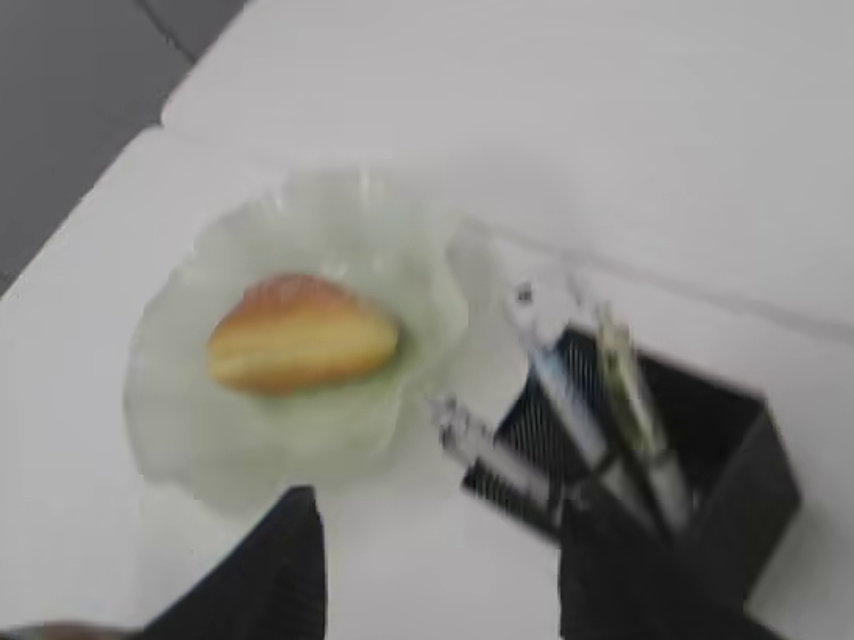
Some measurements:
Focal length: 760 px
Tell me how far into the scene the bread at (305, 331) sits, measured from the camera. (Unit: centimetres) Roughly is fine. Looks like 40 cm.
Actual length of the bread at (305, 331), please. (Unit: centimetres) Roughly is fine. 10 cm.
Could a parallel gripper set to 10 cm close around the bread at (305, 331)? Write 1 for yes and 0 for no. 1
